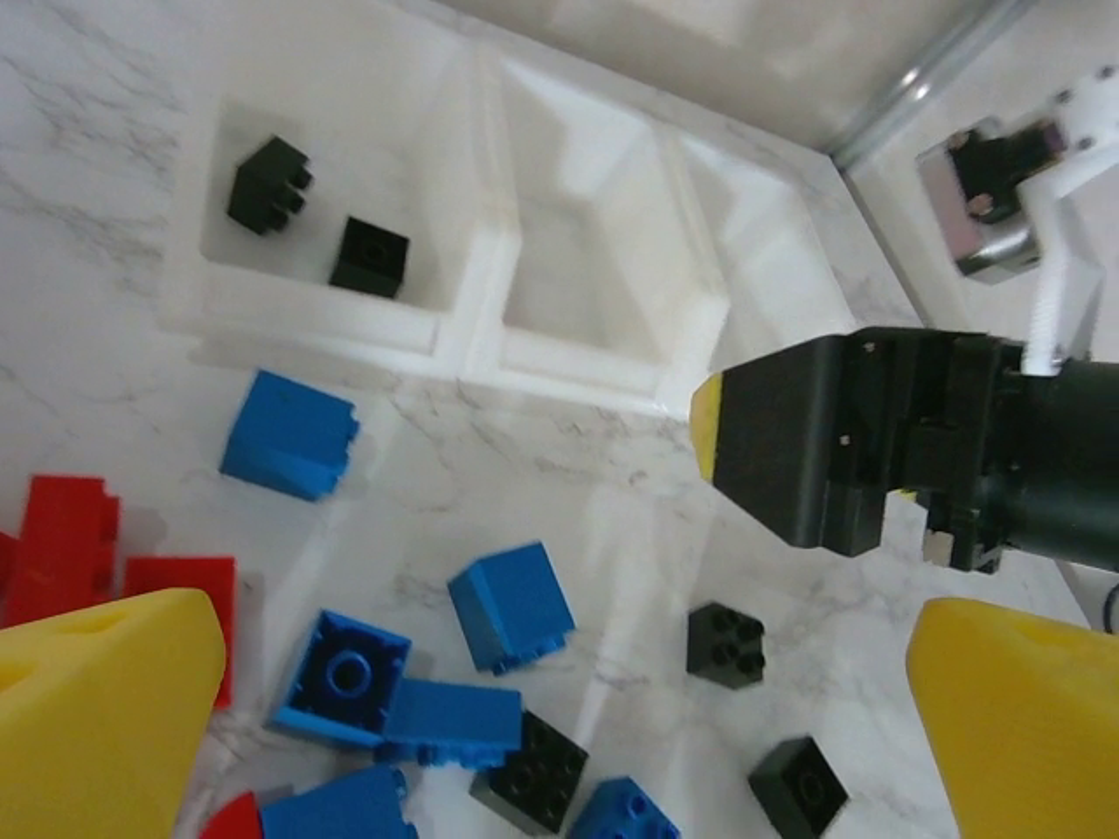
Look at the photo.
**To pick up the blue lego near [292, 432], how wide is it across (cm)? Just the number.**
4.1

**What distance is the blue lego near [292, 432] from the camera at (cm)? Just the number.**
25.1

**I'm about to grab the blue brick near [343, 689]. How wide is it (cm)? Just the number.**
3.1

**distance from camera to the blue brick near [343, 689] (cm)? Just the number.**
21.1

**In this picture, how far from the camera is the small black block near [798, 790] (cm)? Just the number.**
29.2

